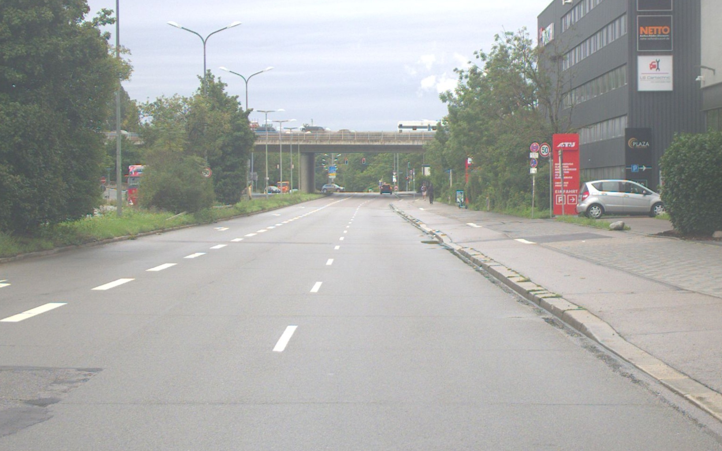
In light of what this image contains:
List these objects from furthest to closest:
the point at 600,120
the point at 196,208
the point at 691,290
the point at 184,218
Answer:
1. the point at 600,120
2. the point at 196,208
3. the point at 184,218
4. the point at 691,290

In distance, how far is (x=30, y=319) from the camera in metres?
18.2

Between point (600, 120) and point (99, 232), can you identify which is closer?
point (99, 232)

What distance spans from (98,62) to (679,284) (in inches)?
705

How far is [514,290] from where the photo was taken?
23984 millimetres

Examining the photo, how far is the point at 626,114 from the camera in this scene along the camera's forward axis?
241 ft

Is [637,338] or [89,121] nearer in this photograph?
[637,338]

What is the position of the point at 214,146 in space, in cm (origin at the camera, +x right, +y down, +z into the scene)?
(-691, -370, 7622)

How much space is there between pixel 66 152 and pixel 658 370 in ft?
79.4

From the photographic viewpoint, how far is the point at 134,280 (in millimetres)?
25405

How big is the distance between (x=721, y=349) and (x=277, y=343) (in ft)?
13.7

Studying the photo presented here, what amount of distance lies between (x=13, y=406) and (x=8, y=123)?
75.8 ft

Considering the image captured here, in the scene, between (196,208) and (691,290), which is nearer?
(691,290)

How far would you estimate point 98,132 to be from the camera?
4054cm

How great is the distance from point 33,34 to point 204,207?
33.6 meters

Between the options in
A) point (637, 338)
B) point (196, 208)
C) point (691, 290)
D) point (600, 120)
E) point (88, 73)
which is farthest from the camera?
point (600, 120)

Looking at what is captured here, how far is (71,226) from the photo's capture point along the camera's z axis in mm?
43698

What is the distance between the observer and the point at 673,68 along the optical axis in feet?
224

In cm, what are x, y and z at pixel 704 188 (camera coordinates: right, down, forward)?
(834, -90, 3895)

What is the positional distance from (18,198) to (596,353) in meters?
21.0

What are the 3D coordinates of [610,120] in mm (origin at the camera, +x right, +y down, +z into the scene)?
(12260, -5119, 79012)

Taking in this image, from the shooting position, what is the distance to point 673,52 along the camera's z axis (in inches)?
2690

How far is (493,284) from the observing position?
82.2ft
